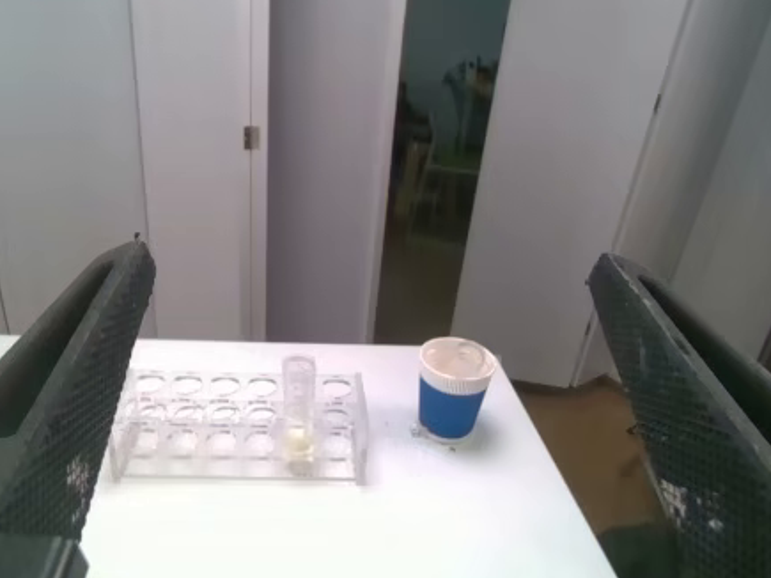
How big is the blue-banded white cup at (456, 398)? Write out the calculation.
Real span ≈ 10.2 cm
Edge pixels: (455, 439), (458, 339)
Apparent span = √((458 - 455)² + (439 - 339)²) = 100 px
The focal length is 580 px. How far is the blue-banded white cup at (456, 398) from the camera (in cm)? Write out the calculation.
Depth = focal length · real span / apparent span = 580 · 10.2 / 100 = 59.2 cm
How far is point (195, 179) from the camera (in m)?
1.257
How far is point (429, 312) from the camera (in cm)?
232.2
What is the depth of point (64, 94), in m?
1.293
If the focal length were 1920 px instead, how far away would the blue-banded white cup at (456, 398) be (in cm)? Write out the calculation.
Depth = focal length · real span / apparent span = 1920 · 10.2 / 100 = 195.8 cm
